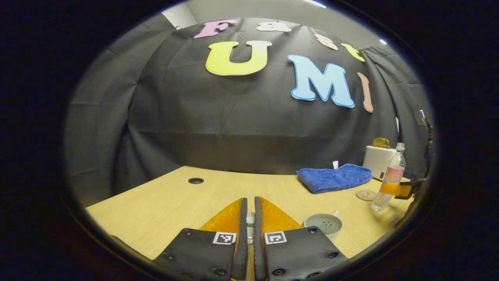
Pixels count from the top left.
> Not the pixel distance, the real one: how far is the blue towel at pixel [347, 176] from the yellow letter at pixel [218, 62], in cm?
84.8 centimeters
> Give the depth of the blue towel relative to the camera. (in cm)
39.4 centimeters
